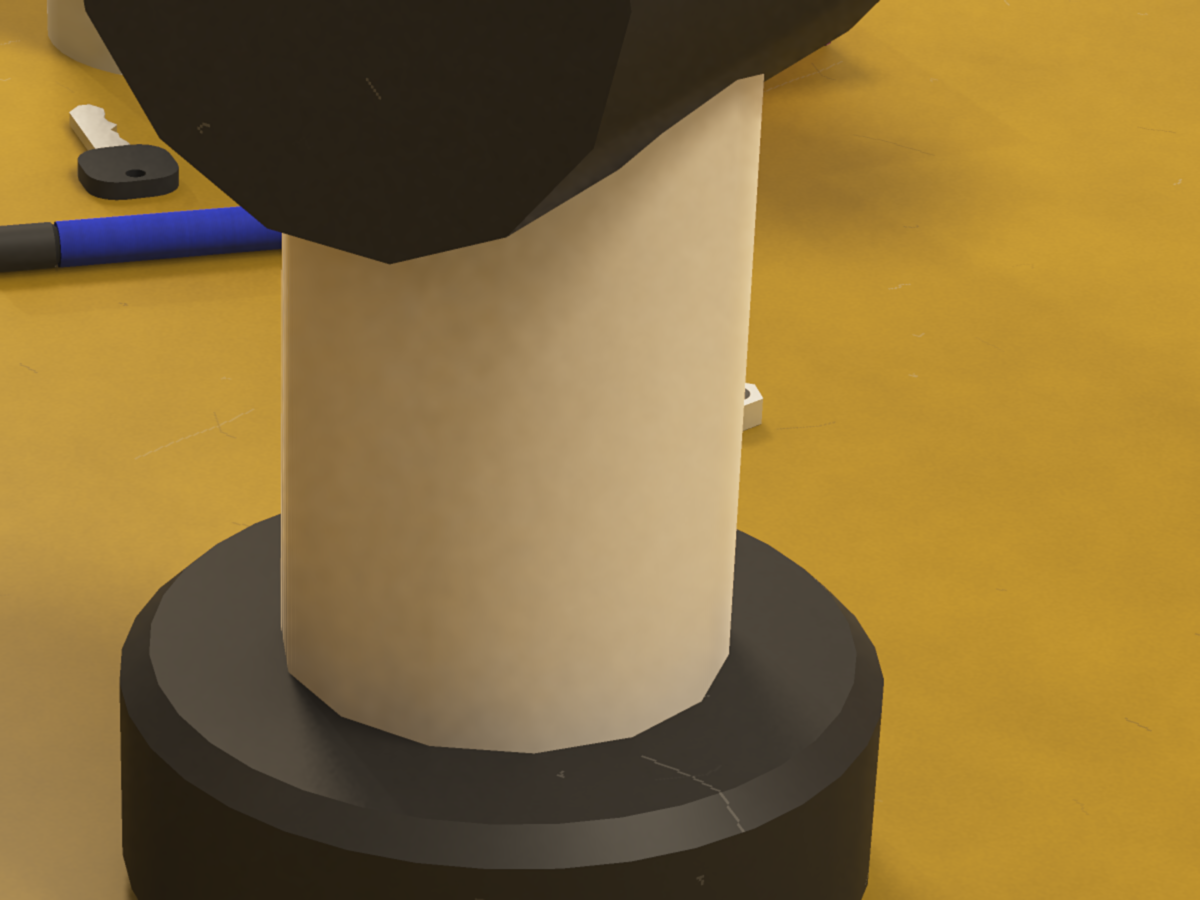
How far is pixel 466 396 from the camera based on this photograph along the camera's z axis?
483mm

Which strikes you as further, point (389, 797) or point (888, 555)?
point (888, 555)

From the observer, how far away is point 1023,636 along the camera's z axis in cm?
61.1

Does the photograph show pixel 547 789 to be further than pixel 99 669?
No

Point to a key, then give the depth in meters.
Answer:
(119, 160), 0.760 meters

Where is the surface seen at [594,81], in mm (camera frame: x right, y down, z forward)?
(-1, -41, 438)

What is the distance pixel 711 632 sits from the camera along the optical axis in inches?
20.37

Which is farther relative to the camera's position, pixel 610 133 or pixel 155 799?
pixel 155 799

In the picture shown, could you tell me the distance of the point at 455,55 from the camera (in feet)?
1.465

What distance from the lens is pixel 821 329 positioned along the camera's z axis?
2.333 ft

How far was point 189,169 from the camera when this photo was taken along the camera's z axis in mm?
767

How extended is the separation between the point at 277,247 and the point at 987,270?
0.133 meters

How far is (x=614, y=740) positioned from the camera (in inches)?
20.02

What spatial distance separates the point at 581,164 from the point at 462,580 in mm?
71

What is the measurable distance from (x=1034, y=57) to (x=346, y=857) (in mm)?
397

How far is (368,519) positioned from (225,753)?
0.036 m

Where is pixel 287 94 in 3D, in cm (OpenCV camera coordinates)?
(-3.7, -4.2, 46.1)

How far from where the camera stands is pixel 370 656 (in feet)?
1.656
